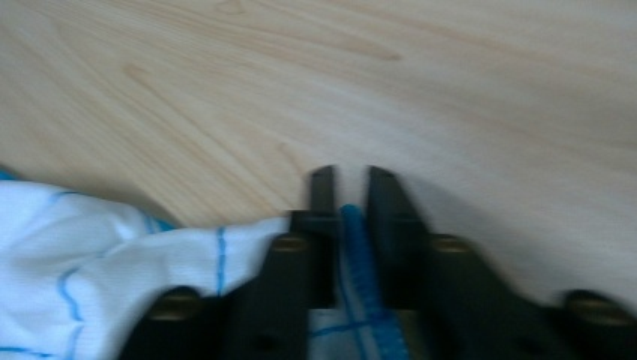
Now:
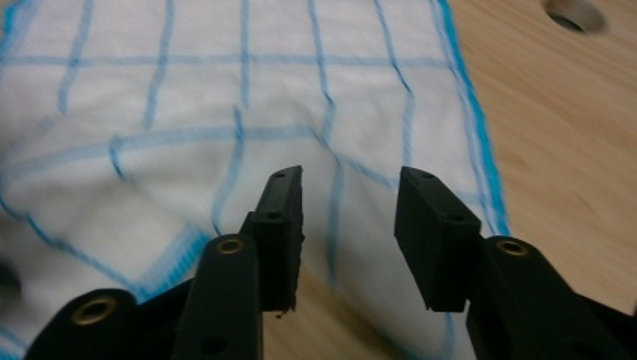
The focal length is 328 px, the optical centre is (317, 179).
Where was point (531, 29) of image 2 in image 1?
out of view
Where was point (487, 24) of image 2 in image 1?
out of view
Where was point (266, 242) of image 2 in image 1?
on the gripper
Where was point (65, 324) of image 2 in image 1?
on the gripper
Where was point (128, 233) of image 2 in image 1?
out of view
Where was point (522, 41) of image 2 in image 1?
out of view
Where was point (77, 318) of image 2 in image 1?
on the gripper
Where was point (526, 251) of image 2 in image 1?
on the gripper
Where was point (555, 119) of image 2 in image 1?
out of view
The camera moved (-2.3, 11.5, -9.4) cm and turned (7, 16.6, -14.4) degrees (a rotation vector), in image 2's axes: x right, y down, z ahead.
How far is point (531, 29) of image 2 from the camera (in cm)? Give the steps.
Match in image 1: out of view, so can't triangulate
Estimated depth: about 23.7 cm
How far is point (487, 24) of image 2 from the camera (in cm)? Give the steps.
Match in image 1: out of view, so can't triangulate
Estimated depth: about 23.5 cm
